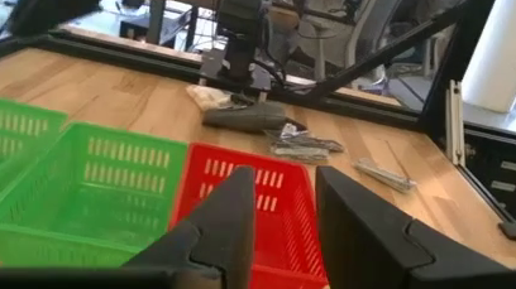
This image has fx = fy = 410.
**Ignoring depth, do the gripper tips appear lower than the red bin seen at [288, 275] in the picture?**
no

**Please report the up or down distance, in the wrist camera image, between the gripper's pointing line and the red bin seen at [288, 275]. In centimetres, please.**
down: 13.1 centimetres

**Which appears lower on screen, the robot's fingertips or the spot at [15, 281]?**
the spot at [15, 281]

